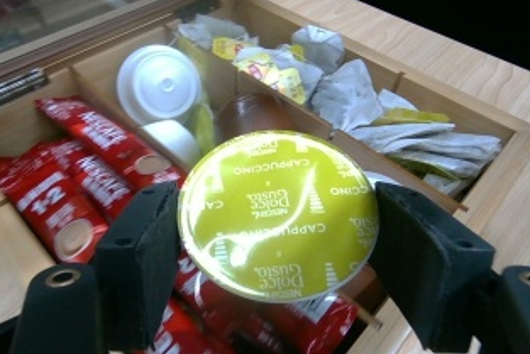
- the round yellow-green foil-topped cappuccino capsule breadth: 4.8 centimeters
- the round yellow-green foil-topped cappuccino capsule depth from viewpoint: 8.7 centimeters
